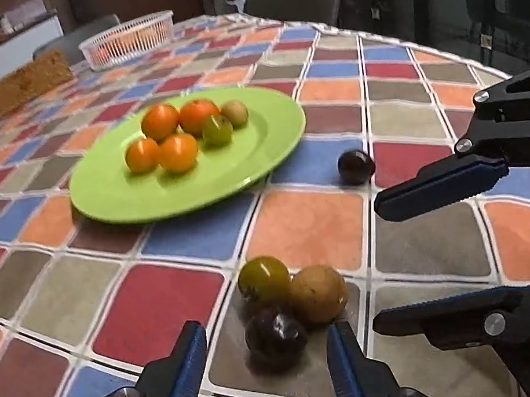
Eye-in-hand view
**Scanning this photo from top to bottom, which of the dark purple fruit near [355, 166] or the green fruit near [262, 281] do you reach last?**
the green fruit

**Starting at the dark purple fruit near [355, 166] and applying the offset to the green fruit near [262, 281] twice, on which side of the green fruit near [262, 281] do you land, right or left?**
left

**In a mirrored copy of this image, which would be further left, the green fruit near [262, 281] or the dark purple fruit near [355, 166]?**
the dark purple fruit

